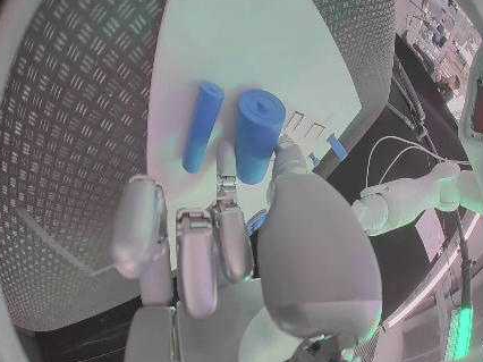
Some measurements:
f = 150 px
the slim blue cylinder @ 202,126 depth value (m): 0.080
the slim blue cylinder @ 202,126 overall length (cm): 4.9
